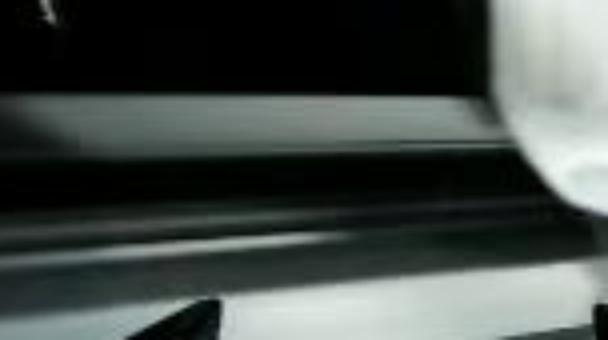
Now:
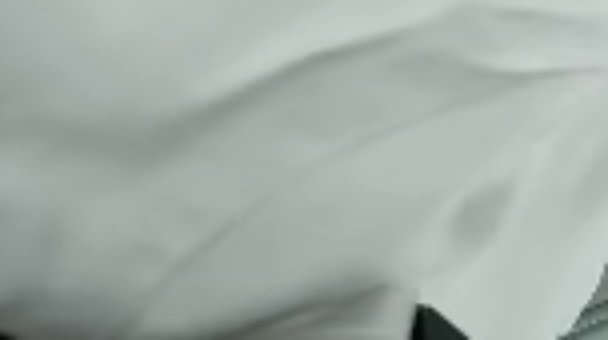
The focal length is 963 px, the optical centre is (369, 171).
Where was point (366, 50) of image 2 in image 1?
out of view
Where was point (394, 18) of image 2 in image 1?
out of view
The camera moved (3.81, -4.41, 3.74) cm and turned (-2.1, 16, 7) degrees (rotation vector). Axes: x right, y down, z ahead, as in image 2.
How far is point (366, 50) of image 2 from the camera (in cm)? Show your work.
In image 1: out of view, so can't triangulate
Depth ≈ 17.5 cm
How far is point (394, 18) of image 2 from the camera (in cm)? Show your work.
In image 1: out of view, so can't triangulate
Depth ≈ 17.7 cm
